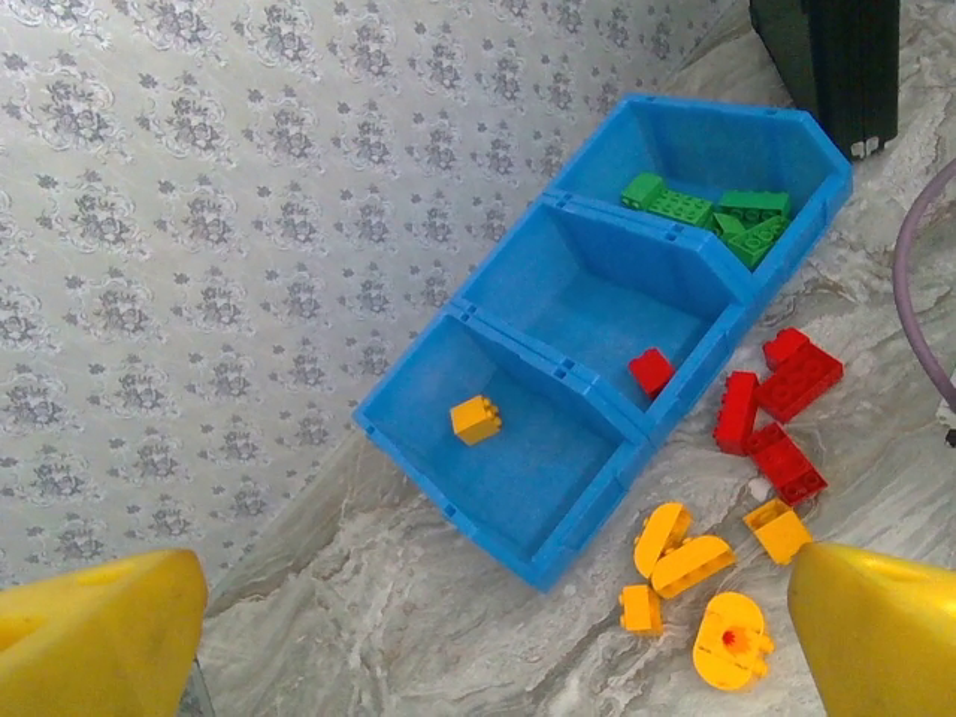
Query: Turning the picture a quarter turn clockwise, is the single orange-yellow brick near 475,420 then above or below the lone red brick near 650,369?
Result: above
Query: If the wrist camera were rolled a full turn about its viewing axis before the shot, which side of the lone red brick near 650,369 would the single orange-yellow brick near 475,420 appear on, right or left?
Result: left
